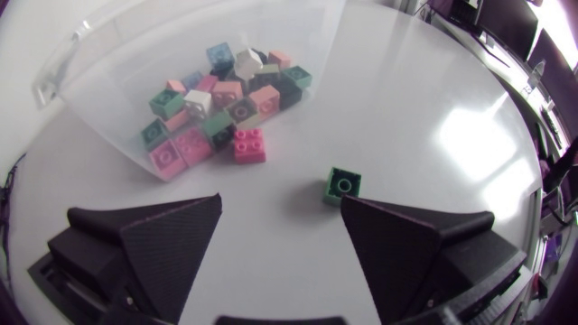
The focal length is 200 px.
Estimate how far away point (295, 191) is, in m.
0.204
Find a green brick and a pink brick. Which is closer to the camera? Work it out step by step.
Green brick: pixel (344, 181), depth ≈ 18.8 cm
Pink brick: pixel (249, 144), depth ≈ 21.1 cm
Comparison: 18.8 < 21.1
Answer: green brick
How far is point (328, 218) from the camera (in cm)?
18.9
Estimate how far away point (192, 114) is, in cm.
16.6
